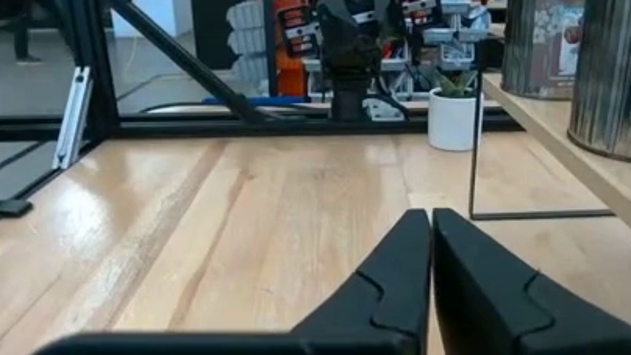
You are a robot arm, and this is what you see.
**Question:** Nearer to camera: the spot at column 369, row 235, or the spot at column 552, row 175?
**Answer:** The spot at column 369, row 235 is nearer the lens.

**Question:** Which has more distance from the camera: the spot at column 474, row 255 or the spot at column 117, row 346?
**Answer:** The spot at column 474, row 255 sits farther back.

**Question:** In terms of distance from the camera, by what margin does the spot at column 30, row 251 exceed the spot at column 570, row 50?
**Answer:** 15.4 centimeters more distance.

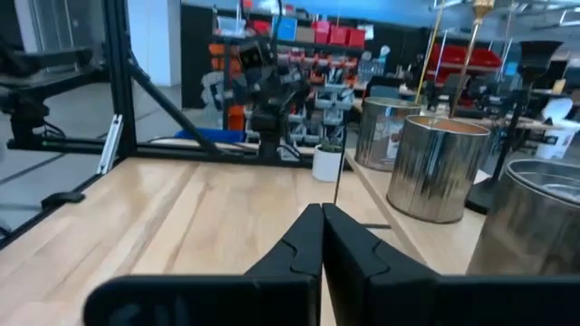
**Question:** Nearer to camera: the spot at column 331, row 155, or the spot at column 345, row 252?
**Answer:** The spot at column 345, row 252 is nearer the lens.

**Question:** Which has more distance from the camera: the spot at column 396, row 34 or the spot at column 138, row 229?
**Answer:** The spot at column 396, row 34 sits farther back.

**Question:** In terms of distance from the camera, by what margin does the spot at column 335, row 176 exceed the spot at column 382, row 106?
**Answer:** 33.1 centimeters more distance.

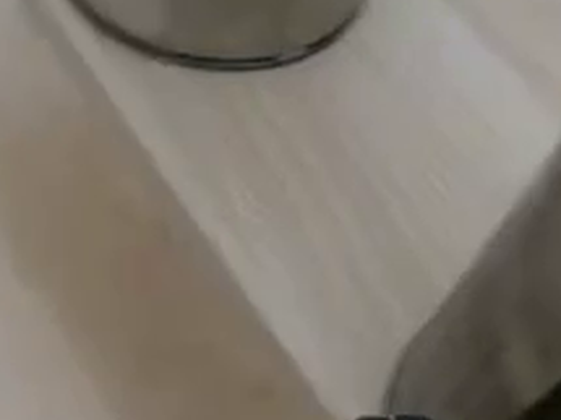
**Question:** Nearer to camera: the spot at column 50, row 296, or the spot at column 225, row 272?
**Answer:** The spot at column 225, row 272 is nearer the lens.

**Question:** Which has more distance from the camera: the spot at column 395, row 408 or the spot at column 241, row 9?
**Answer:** The spot at column 241, row 9 sits farther back.

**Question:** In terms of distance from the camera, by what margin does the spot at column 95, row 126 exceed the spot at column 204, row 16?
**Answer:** 17.6 centimeters more distance.

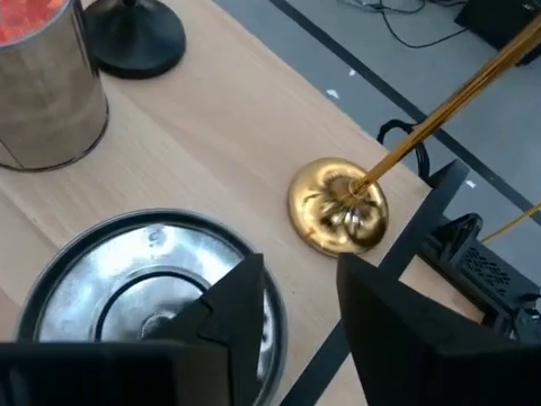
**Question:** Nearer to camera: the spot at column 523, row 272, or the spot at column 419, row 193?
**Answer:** The spot at column 419, row 193 is nearer the lens.

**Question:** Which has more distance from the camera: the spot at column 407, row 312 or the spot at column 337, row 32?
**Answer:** The spot at column 337, row 32 sits farther back.

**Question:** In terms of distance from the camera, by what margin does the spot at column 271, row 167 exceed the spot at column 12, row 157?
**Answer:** 5.5 centimeters more distance.

